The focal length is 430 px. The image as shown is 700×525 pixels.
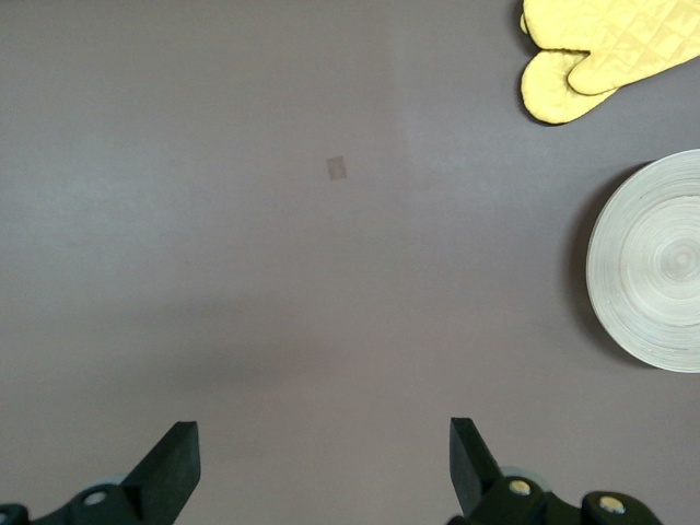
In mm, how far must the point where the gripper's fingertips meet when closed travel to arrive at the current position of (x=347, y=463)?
522

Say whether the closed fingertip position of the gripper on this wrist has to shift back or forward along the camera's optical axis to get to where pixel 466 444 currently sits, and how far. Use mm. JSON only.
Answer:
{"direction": "back", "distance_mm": 37}

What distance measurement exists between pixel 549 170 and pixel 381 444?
463 millimetres

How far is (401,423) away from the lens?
24.59 inches

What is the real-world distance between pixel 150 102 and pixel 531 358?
0.649 metres

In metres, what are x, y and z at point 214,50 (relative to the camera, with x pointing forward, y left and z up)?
(0.574, 0.189, 0.295)

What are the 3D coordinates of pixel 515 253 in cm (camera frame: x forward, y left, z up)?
(59.7, -22.9, 2.0)

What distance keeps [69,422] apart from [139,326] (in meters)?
0.188

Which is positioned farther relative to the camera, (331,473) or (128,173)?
(331,473)

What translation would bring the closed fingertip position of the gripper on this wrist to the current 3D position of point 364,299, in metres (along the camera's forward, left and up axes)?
(0.440, -0.026, 0.017)

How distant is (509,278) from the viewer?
1.972ft

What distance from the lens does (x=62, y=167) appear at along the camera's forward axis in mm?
592

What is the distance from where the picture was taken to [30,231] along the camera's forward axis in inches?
23.72

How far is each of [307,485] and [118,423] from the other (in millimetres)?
299

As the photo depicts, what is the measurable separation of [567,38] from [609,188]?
0.208 meters

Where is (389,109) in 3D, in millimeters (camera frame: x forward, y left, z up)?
(579, -50, 216)

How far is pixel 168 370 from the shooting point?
2.038ft

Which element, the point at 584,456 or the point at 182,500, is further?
the point at 584,456

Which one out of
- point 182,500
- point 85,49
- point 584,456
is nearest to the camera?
point 182,500

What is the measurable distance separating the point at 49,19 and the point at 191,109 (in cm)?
22.3

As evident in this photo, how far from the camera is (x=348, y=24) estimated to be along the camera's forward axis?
56.8 centimetres

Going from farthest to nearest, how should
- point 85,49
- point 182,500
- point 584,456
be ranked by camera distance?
point 584,456
point 85,49
point 182,500

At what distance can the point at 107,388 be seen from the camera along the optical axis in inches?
24.64

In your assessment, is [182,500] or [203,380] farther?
[203,380]

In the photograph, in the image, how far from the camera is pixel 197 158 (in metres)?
0.589

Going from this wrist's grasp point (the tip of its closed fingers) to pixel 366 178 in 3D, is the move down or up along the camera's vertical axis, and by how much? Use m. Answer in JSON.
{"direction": "up", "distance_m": 0.185}

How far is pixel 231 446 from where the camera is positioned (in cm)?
63.2
